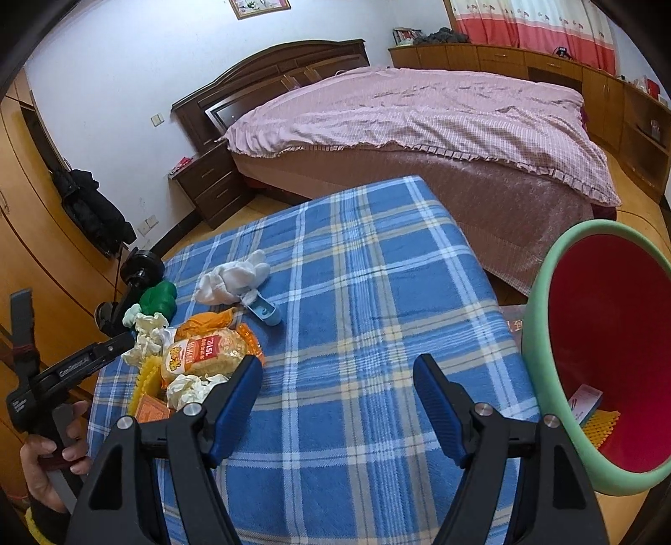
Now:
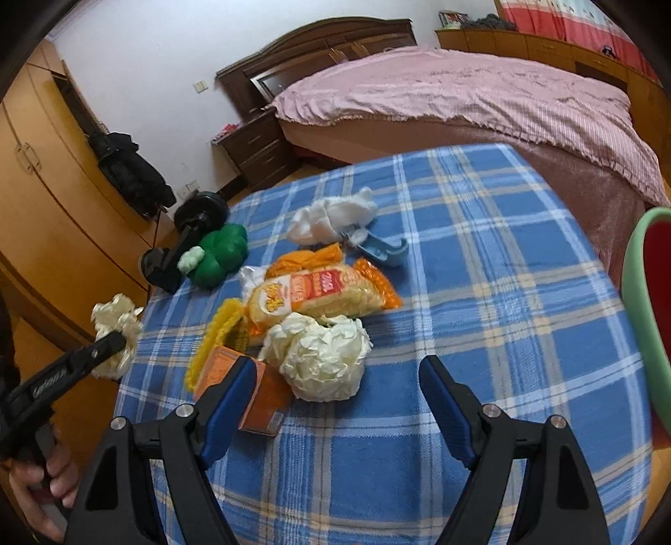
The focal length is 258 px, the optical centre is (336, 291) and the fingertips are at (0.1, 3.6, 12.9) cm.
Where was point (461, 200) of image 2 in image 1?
[348, 250]
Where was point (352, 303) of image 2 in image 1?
[228, 364]
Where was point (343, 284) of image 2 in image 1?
[219, 349]
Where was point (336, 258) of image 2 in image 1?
[224, 324]
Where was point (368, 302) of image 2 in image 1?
[238, 363]
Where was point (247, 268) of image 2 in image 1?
[165, 330]
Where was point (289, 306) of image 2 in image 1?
[183, 366]
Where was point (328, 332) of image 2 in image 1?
[201, 390]
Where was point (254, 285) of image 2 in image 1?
[169, 344]
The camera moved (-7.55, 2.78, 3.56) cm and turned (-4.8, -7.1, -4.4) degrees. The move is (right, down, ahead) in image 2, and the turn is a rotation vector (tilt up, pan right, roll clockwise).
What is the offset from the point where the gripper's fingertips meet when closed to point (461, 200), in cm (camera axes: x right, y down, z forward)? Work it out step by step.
In image 1: (348, 250)
Lens distortion: too large to triangulate
Depth by eye ≈ 22.3 cm
Right of the camera ≈ 12.4 cm
Down from the camera ≈ -9.0 cm
From the fingertips = (right, down, depth) - fingertips = (12.4, -9.0, 22.3) - (0.1, 3.6, 12.9) = (12.3, -12.6, 9.4) cm
Is that point where the fingertips would close? no
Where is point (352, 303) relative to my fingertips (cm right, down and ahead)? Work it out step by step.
In image 1: (228, 364)
Lens distortion: too large to triangulate
Depth by eye ≈ 15.8 cm
Right of the camera = (x - centre x) × depth / focal length = (352 - 336) × 15.8 / 258 = 1.0 cm
Down from the camera = (y - centre y) × depth / focal length = (303 - 291) × 15.8 / 258 = 0.7 cm
From the fingertips = (right, down, depth) - fingertips = (1.0, 0.7, 15.8) - (0.1, 3.6, 12.9) = (0.9, -2.9, 2.9) cm
Is that point where the fingertips would close? no
